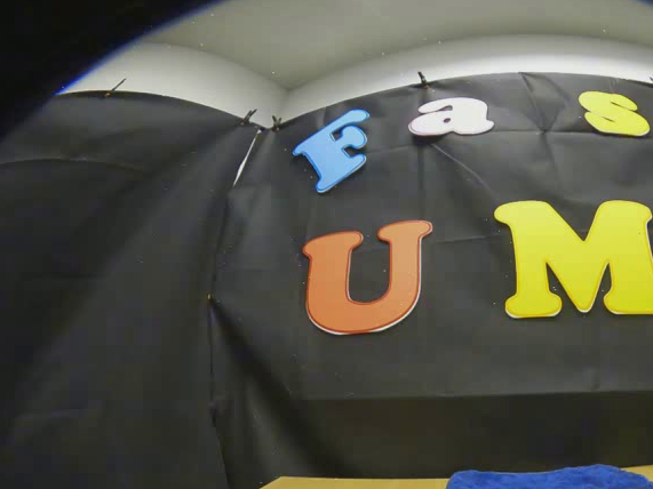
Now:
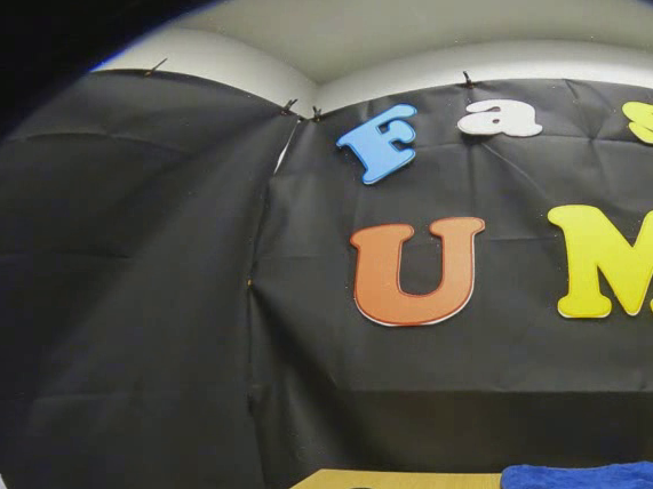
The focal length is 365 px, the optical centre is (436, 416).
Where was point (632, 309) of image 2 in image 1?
[584, 305]
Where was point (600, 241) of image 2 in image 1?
[550, 237]
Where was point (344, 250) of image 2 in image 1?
[297, 260]
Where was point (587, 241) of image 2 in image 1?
[535, 238]
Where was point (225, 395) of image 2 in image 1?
[190, 407]
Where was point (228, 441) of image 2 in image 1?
[194, 451]
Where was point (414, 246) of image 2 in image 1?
[363, 252]
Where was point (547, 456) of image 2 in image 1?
[499, 460]
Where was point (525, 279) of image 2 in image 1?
[472, 280]
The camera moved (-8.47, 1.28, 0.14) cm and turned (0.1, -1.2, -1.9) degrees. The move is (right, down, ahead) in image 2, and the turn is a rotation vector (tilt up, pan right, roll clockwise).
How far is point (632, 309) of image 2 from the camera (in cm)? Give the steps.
In image 1: (584, 305)
Lens distortion: too large to triangulate
Estimated depth ≈ 61.9 cm
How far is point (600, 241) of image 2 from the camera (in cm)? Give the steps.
In image 1: (550, 237)
Lens distortion: too large to triangulate
Estimated depth ≈ 62.0 cm
